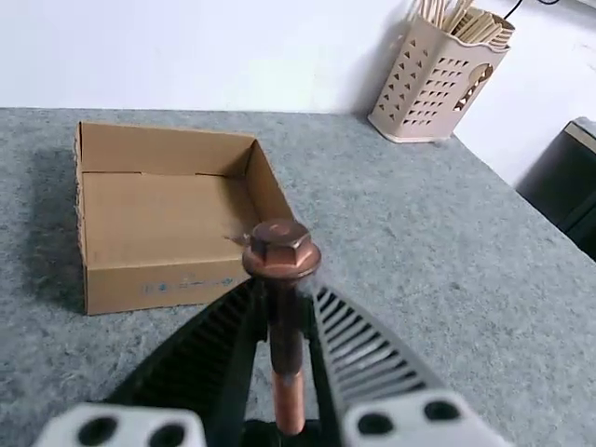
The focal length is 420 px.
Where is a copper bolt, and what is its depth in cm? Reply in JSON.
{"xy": [282, 256], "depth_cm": 11.0}
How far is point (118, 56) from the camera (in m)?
0.412
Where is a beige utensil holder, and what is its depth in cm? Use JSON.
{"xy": [442, 74], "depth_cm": 56.6}
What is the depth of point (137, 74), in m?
0.434
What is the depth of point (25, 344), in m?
0.253
